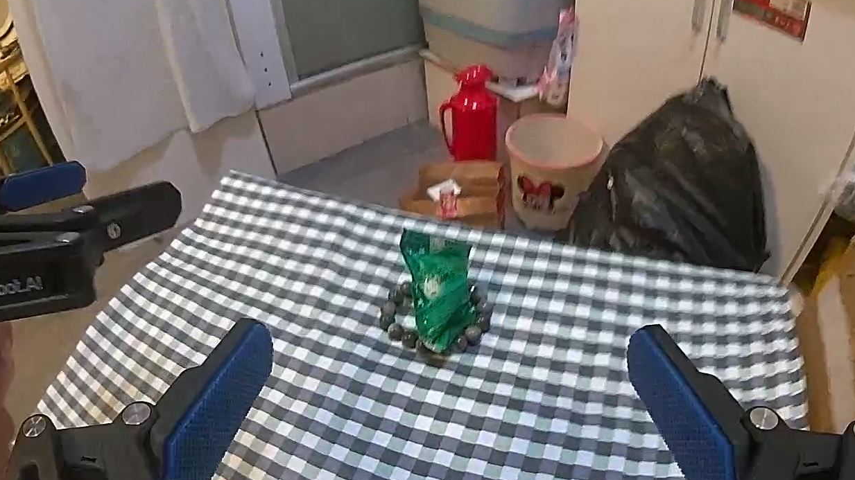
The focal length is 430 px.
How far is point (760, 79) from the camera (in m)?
0.601
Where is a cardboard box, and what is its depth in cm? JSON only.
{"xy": [480, 202], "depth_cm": 82.3}
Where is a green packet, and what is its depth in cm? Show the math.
Position in the image: (442, 309)
Edge pixels: (412, 292), (469, 288)
Size in pixels = √((469 - 412)² + (292 - 288)²) = 57 px
Real size ≈ 3.9 cm
Depth = focal length · real size / size in pixels = 430 · 3.9 / 57 = 29.4 cm
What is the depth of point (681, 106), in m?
0.691
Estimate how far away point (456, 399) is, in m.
0.251
